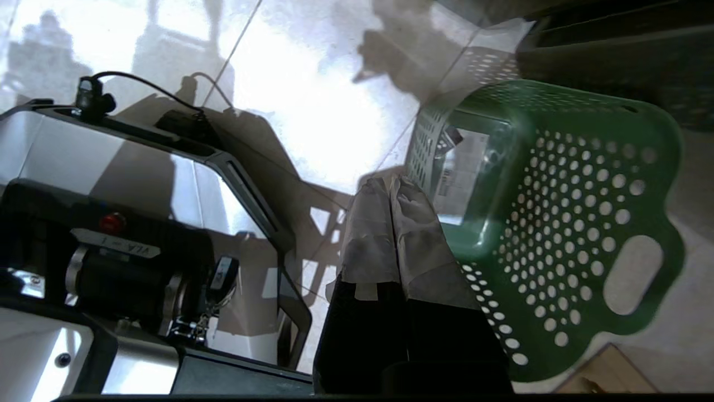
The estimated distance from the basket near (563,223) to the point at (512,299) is 16.1 cm.
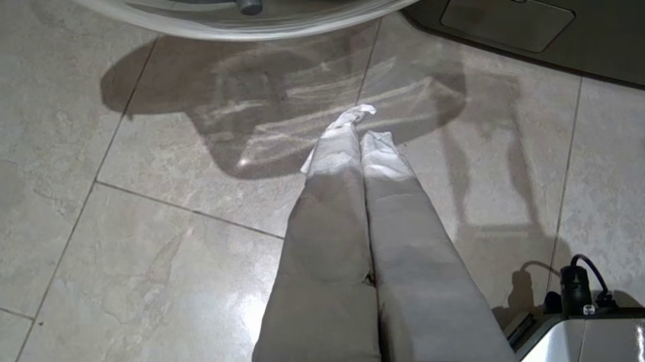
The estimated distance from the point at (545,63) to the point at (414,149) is 26.5 cm.
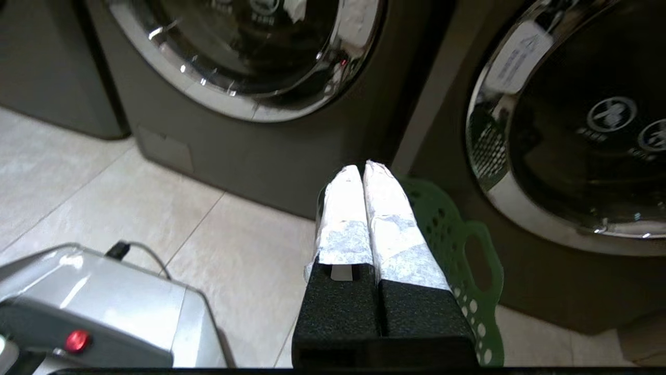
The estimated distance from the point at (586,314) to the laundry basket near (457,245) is 47.1 cm.
